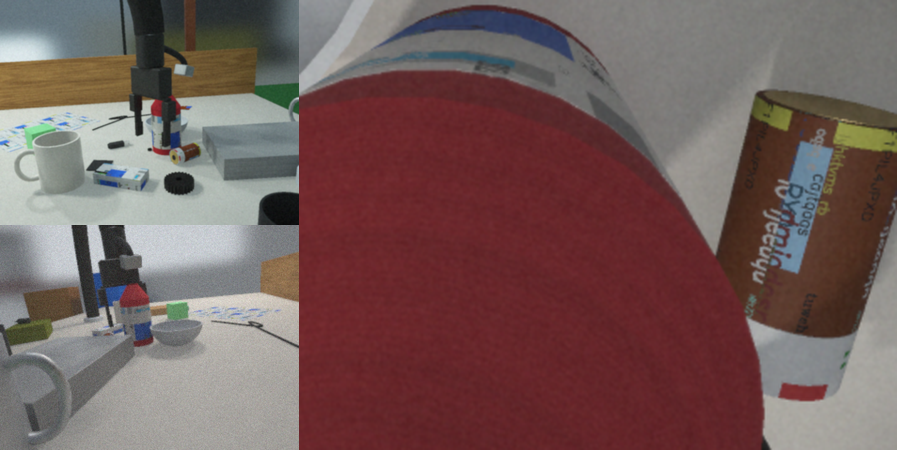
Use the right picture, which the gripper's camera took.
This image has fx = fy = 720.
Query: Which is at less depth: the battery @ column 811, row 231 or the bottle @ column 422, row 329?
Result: bottle
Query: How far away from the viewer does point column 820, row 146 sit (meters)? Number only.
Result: 0.146
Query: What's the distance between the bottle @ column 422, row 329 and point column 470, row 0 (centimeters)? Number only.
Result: 12.5
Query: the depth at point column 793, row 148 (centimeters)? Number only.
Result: 14.8
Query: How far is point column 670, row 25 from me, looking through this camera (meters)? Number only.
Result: 0.165
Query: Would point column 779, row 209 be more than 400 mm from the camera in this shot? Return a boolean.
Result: false
